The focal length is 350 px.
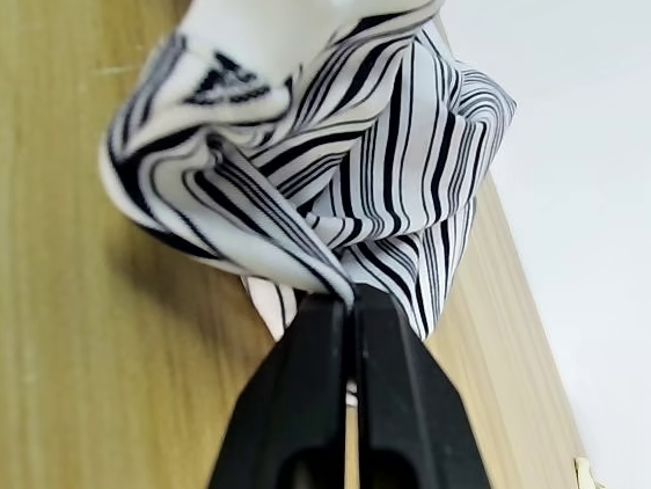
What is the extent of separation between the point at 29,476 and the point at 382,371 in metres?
0.094

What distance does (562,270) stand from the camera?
59.7 cm

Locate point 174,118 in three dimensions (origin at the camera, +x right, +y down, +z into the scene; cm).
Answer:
(-3.5, -2.9, 8.3)

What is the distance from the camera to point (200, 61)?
0.265 ft

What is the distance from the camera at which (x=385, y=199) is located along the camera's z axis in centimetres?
14.3

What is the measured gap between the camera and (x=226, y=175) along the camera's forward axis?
0.089 m

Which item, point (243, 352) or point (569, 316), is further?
point (569, 316)

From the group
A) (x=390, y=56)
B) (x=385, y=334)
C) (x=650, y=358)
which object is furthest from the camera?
(x=650, y=358)

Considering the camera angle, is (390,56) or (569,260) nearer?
(390,56)

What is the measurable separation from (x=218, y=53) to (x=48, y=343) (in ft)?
0.277

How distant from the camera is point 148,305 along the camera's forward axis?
103 millimetres

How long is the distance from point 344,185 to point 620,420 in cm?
69.7

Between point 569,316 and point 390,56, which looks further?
point 569,316

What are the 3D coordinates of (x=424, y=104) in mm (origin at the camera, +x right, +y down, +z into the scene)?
(40, -56, 148)

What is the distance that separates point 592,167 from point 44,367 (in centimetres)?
71.1

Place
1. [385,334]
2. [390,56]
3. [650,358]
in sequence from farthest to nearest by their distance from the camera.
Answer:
1. [650,358]
2. [390,56]
3. [385,334]

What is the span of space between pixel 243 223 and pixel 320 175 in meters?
0.042

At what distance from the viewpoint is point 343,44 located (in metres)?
0.097

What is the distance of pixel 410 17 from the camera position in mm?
103

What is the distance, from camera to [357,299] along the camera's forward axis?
3.15 inches

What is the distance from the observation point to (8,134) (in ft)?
0.320

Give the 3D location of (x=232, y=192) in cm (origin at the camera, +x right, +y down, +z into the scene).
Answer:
(-2.3, -1.3, 8.8)

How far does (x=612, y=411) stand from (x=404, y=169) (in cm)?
66.7
